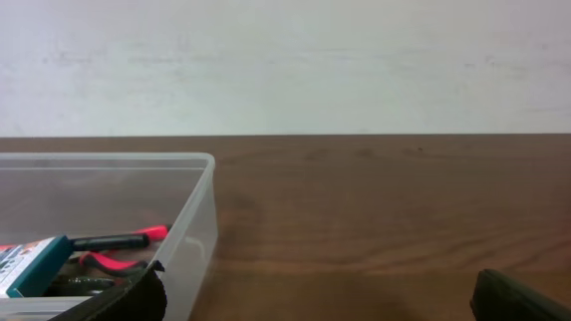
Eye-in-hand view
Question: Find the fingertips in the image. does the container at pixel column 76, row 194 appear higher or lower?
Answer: Higher.

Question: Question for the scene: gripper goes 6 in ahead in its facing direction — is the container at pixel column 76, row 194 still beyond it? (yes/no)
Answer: Yes.

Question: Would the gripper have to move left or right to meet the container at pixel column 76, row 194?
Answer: Left.

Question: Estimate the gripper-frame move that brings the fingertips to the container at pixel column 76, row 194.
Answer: Left by 10.0 in, down by 3.3 in, forward by 8.9 in.

